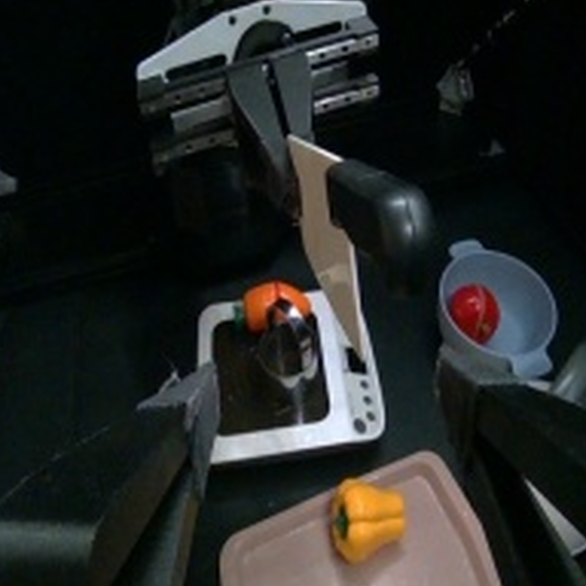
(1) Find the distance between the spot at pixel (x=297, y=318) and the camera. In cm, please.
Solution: 43.4 cm
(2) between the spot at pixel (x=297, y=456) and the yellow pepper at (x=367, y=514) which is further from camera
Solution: the spot at pixel (x=297, y=456)
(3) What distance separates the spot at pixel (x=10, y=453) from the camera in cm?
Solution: 47.9 cm
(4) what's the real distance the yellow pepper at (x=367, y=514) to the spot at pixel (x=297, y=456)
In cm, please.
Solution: 8.6 cm
